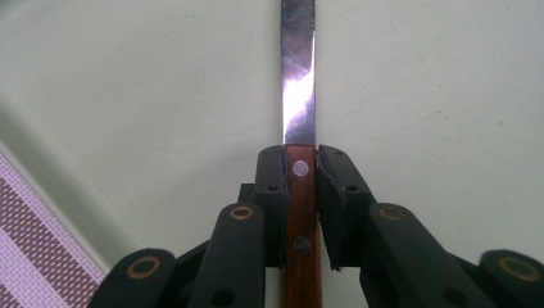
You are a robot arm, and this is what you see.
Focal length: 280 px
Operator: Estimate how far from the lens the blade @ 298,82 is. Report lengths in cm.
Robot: 10.4 centimetres
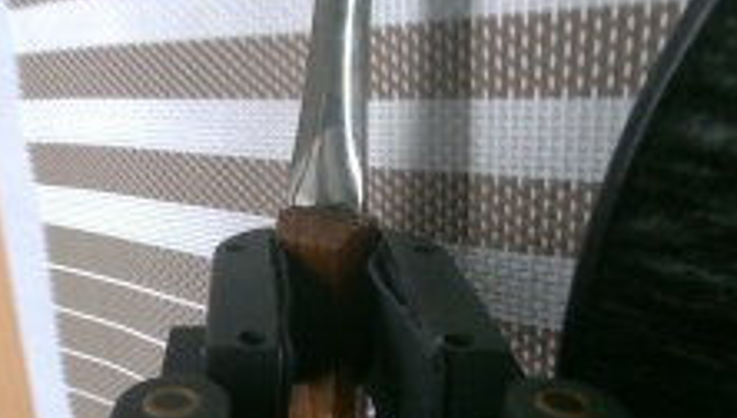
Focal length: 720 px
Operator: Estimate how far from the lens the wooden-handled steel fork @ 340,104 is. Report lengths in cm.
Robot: 9.3 centimetres
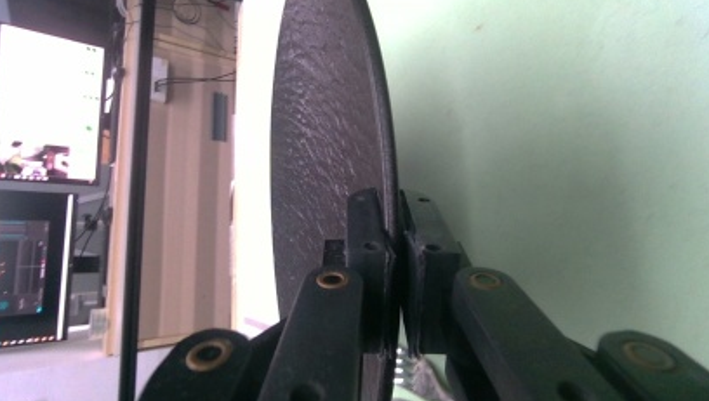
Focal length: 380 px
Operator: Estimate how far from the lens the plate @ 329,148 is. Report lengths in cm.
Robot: 17.7 centimetres
